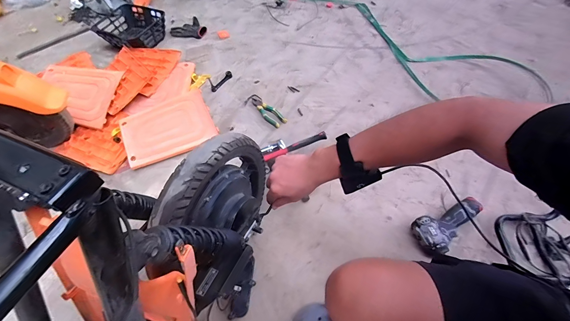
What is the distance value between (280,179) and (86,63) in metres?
1.306

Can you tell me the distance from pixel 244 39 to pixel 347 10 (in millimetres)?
573

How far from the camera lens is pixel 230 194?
23.66 inches

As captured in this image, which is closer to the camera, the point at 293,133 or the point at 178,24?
the point at 293,133

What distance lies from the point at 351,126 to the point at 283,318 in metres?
0.648

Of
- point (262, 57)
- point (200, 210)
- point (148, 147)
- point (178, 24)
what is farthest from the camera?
point (178, 24)

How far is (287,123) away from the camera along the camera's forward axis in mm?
996

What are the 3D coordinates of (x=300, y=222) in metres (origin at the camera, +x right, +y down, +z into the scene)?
(0.048, 0.189, 0.806)

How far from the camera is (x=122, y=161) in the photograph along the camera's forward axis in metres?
0.963

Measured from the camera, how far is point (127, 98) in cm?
106.3

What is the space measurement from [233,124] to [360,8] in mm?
958

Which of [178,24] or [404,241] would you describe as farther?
[178,24]

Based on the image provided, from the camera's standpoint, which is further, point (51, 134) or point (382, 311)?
point (51, 134)

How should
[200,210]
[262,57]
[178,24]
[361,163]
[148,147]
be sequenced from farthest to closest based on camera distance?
[178,24] → [262,57] → [148,147] → [200,210] → [361,163]

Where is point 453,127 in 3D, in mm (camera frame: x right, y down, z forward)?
(204, -39, 318)

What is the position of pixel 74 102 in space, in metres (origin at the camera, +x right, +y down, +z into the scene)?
(-0.836, -0.229, 1.043)

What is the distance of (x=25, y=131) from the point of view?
92.3 centimetres

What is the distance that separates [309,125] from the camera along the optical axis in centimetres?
98.8

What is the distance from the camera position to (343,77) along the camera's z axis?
1110 mm

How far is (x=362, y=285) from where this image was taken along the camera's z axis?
0.294 meters

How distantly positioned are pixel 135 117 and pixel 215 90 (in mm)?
329

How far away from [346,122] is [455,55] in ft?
2.025

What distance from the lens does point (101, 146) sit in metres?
0.998
